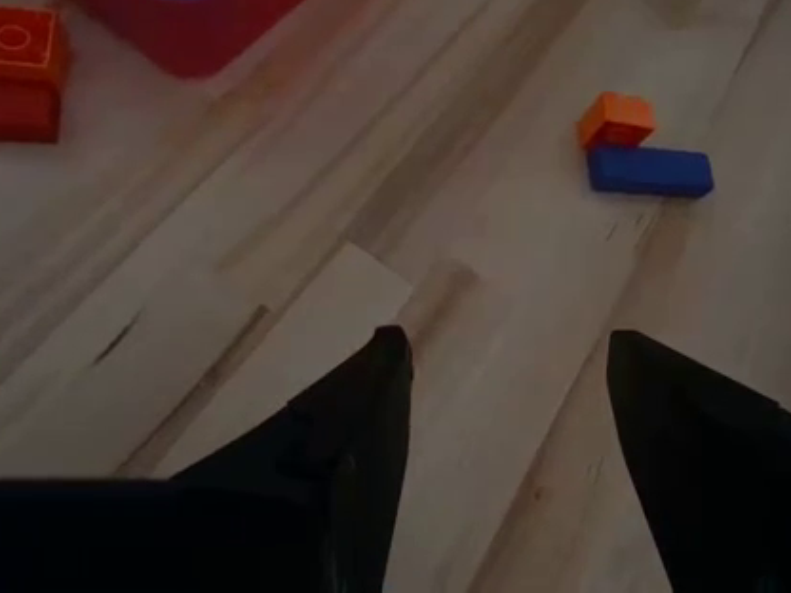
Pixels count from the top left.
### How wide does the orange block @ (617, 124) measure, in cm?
roughly 2.8 cm

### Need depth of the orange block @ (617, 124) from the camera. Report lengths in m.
roughly 0.343 m

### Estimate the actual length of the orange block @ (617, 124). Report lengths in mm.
roughly 41 mm

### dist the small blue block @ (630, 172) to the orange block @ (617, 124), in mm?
roughly 29 mm

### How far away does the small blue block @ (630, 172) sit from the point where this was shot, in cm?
roughly 35.2 cm

